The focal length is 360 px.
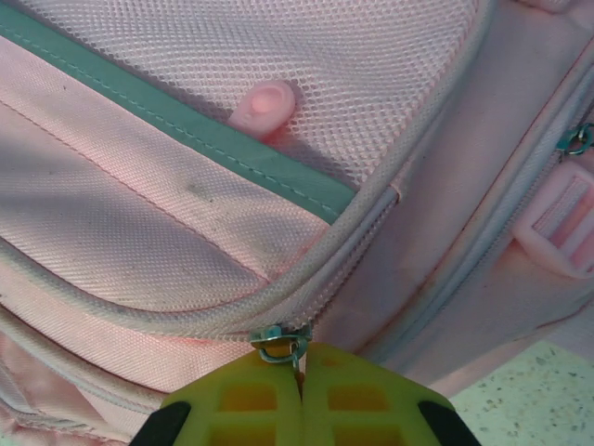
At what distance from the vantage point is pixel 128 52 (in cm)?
10.8

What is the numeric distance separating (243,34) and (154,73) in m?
0.029

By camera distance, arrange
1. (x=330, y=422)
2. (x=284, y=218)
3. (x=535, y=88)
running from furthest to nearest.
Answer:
(x=535, y=88), (x=284, y=218), (x=330, y=422)

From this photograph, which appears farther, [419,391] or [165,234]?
[165,234]

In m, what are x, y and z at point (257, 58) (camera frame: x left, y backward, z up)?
(0.011, -0.100, 0.047)

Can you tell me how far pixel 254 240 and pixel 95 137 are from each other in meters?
0.059

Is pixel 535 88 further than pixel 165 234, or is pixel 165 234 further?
pixel 535 88

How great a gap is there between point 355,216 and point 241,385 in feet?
0.142

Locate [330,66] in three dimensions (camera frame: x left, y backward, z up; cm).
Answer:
(-0.9, -9.7, 4.3)

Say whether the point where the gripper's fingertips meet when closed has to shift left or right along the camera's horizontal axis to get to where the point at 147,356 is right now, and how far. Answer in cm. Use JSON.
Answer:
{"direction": "left", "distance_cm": 4.4}

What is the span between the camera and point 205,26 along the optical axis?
106 mm

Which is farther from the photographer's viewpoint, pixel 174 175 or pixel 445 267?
pixel 445 267

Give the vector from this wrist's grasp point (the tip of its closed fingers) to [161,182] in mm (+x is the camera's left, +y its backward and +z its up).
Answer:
(37, -2, 46)

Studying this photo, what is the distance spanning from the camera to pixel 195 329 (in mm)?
85

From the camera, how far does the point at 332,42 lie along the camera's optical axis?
101 mm

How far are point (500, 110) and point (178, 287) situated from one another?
0.355 feet

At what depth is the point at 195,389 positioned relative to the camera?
0.067 meters

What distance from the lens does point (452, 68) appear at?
0.093 metres

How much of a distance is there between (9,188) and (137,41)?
0.187 feet

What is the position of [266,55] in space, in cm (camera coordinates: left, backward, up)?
(0.9, -10.0, 4.7)

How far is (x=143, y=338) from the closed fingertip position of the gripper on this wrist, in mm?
43

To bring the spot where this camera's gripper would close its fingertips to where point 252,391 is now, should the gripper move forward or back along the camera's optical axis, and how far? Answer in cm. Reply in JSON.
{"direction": "back", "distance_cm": 2.2}

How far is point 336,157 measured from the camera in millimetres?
91

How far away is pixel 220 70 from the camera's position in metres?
0.102

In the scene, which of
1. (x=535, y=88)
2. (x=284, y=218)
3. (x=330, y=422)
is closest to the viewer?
(x=330, y=422)

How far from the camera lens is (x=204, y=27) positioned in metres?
0.106
